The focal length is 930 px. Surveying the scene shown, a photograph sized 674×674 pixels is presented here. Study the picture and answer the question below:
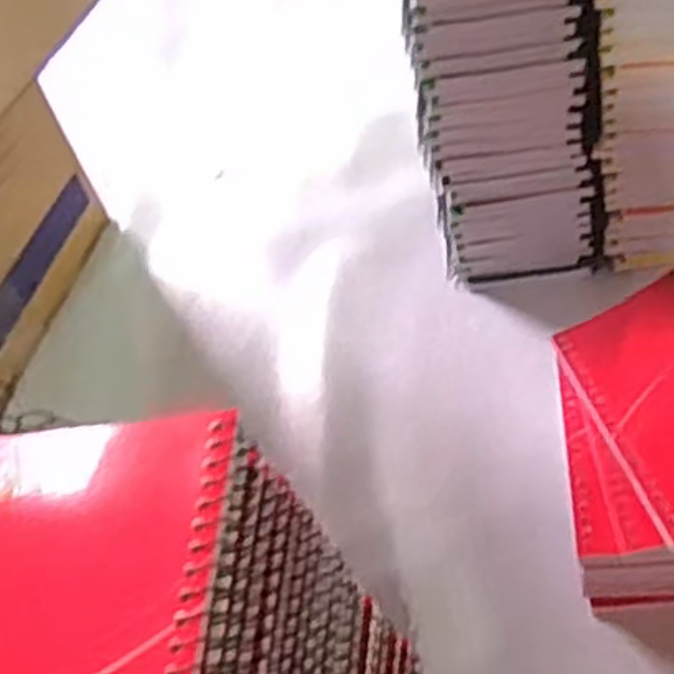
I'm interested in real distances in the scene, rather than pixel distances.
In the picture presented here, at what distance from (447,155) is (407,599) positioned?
0.24 m

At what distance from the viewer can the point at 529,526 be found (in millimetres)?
480

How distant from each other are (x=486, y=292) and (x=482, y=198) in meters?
0.08

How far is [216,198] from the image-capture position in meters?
0.70

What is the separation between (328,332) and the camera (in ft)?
2.00

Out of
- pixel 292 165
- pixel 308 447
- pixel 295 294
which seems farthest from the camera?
pixel 292 165

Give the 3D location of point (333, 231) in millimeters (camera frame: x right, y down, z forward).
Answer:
(-2, -76, 661)

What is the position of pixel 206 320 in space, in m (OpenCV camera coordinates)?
(-0.083, -0.012, 0.626)

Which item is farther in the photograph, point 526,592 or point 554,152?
point 554,152

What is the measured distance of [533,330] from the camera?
1.846 ft

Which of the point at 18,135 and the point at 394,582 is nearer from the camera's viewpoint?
the point at 394,582

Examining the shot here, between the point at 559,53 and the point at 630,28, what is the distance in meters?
0.04

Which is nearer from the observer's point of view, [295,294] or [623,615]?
[623,615]

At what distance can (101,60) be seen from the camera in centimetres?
81.3

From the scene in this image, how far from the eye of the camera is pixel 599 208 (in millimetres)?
541

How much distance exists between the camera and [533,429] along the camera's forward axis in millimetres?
515

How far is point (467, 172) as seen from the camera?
0.53 m

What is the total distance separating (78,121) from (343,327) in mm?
306

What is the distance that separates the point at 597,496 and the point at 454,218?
194 mm

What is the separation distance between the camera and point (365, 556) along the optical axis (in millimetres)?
498

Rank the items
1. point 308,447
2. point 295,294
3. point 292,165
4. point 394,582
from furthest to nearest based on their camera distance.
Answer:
point 292,165 > point 295,294 > point 308,447 > point 394,582

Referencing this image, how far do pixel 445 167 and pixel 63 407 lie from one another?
0.897 feet

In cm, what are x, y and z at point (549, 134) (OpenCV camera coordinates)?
(11.9, -11.4, 50.4)
